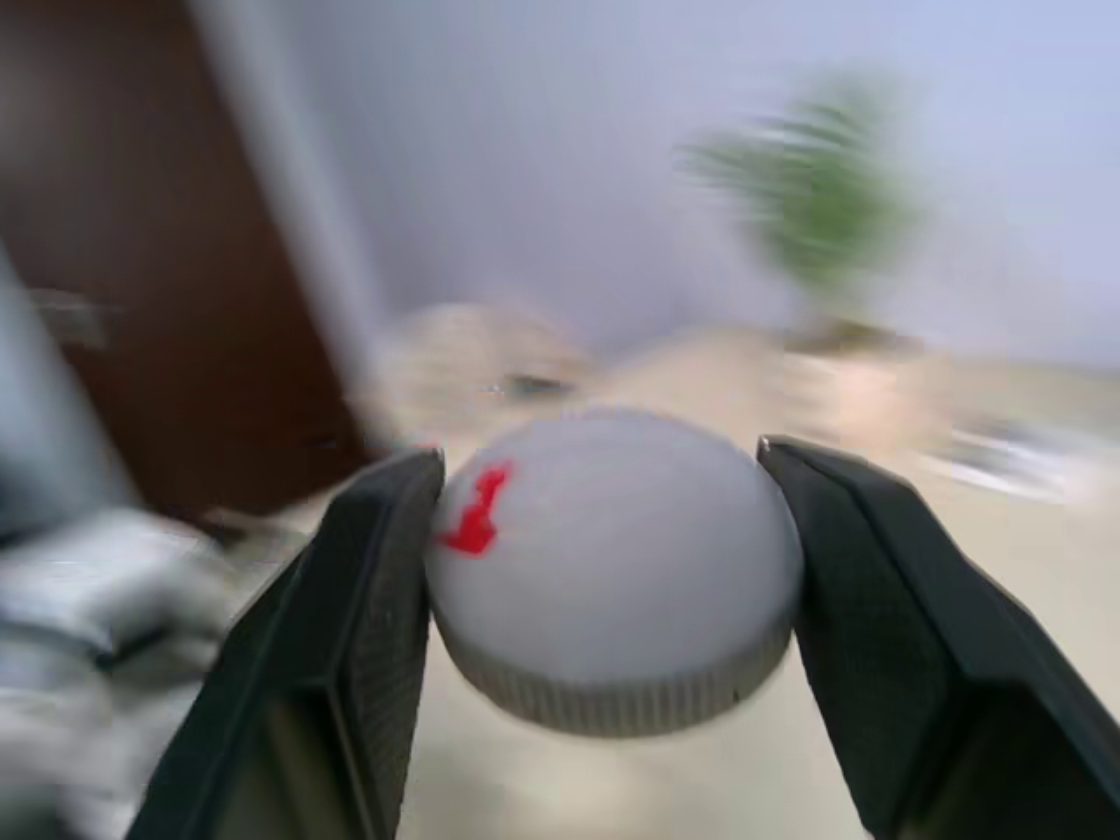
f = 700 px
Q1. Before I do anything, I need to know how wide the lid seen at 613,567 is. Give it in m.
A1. 0.045 meters

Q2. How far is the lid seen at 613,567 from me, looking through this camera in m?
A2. 0.081 meters

